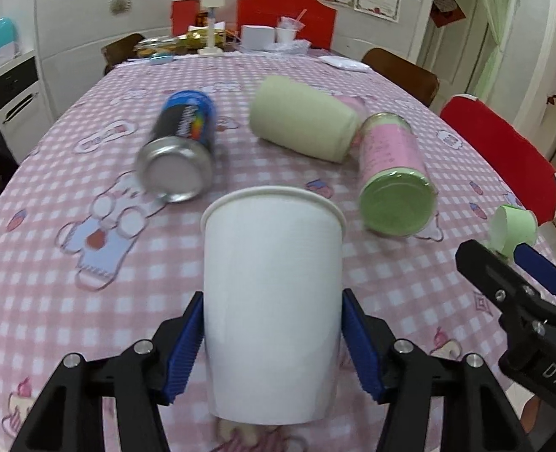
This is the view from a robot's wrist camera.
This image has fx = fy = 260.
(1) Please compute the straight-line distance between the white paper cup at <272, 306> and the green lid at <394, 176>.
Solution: 142 millimetres
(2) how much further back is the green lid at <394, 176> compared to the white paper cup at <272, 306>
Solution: 89 millimetres
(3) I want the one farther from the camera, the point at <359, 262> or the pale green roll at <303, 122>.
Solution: The pale green roll at <303, 122>
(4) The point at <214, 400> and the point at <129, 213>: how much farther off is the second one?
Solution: 115 millimetres
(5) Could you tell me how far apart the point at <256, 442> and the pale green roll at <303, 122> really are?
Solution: 265 millimetres
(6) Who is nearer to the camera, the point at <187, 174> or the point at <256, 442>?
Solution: The point at <256, 442>
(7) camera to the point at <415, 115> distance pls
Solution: 484 millimetres
